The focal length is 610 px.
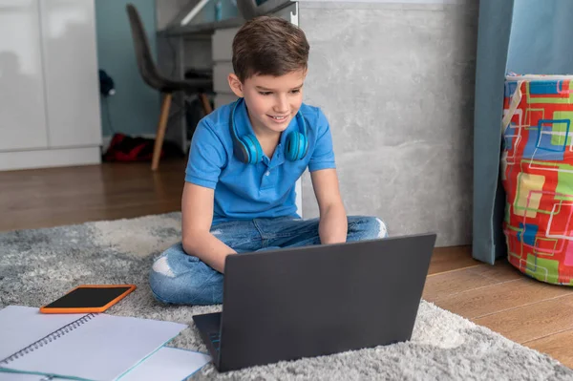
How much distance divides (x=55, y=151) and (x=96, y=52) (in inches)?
22.1

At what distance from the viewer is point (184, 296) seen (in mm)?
1169

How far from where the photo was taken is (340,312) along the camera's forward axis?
91cm

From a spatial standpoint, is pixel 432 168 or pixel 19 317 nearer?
pixel 19 317

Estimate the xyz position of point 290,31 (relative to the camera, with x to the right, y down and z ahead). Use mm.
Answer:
(8, -291, 1117)

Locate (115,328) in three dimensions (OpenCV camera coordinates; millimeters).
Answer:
(-295, 236, 1048)

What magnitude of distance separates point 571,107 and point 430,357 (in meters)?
0.69

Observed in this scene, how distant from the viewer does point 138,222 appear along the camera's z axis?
74.9 inches

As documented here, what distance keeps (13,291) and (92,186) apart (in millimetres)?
1321

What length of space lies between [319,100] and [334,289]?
28.7 inches

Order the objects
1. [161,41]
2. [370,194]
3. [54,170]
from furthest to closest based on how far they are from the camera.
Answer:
[161,41], [54,170], [370,194]

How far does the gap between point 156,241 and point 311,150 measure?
64 cm

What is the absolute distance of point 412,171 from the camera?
163 centimetres

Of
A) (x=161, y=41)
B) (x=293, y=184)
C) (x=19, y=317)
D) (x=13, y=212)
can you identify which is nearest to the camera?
(x=19, y=317)

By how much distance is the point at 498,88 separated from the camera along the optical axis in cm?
146

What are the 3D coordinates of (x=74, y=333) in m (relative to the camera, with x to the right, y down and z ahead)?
(-0.35, 0.24, 1.02)

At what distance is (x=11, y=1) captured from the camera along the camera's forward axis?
2.84 meters

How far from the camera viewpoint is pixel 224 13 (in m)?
3.53

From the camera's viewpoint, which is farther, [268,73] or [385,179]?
[385,179]

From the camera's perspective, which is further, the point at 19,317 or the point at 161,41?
the point at 161,41

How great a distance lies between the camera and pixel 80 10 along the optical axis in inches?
118

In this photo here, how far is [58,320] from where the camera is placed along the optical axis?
3.57 feet

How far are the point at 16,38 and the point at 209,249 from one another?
226 centimetres
